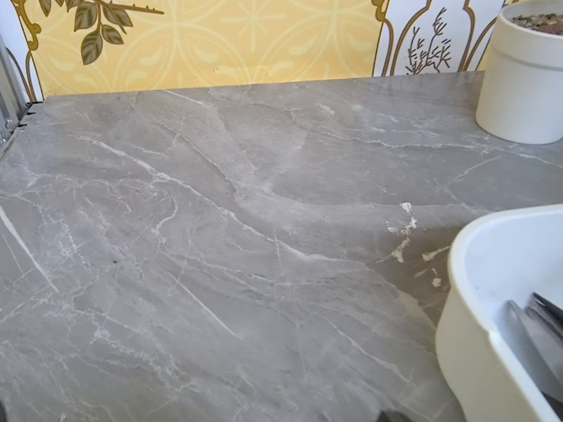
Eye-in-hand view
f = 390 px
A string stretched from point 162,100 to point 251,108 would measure 106 mm.
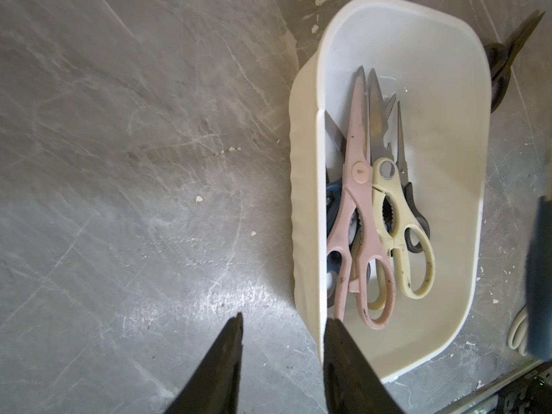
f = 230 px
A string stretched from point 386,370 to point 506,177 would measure 320 mm.
